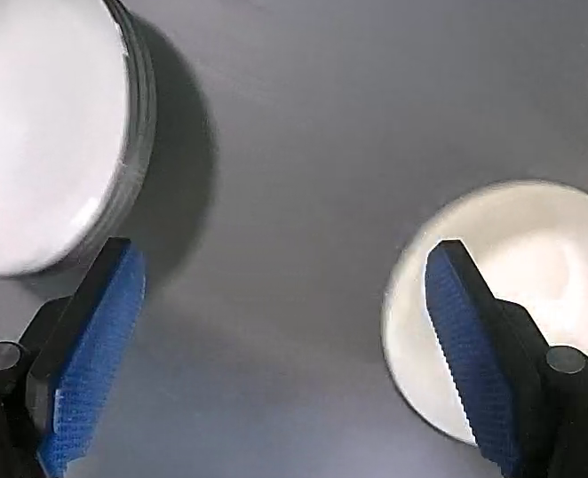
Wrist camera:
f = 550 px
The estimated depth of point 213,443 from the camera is 0.279 meters.
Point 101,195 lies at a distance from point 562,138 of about 0.215 meters.
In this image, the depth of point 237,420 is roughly 0.275 meters.
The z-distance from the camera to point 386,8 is 0.245 meters.
